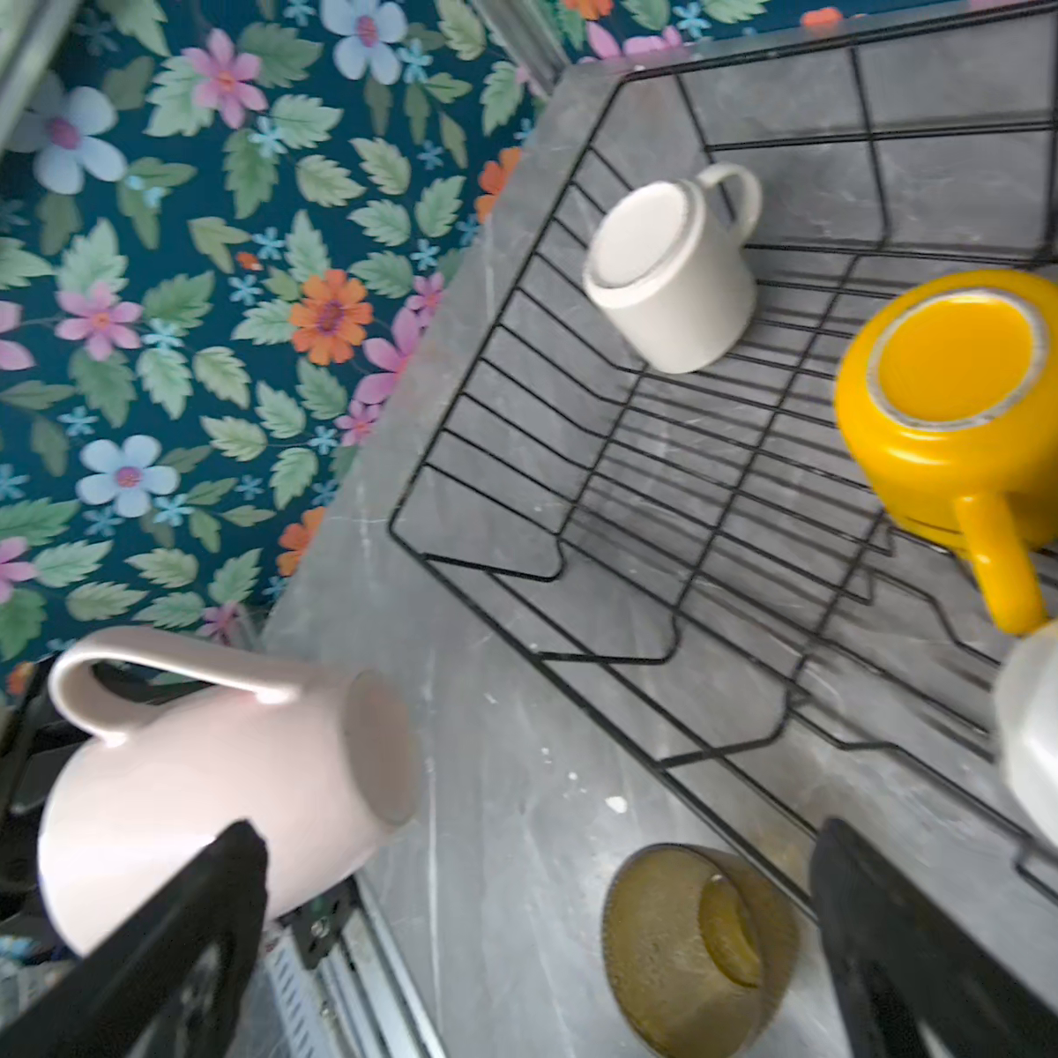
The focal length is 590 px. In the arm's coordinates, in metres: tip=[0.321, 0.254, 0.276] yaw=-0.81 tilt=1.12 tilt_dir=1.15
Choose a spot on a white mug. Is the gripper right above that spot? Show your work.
White mug: at (671, 284)
Where the gripper would land: (879, 873)
Offset right in the picture ≈ -0.012 m
Offset up in the picture ≈ 0.270 m
Picture right, in the arm's axes = (cos(yaw), sin(yaw)) = (cos(-0.81), sin(-0.81)) = (0.689, -0.724)
Picture up, in the arm's axes = (-sin(yaw), cos(yaw)) = (0.724, 0.689)
Move = offset right * picture right + offset up * picture up = -0.012 * (0.689, -0.724) + 0.270 * (0.724, 0.689) = (0.187, 0.195) m
Goal = tip + move = (0.321, 0.254) + (0.187, 0.195) = (0.508, 0.449) m
Distance to move = sqrt(0.187^2 + 0.195^2) = 0.270 m
Lined up (within 0.02 m)? 0.270 >= 0.02, so no
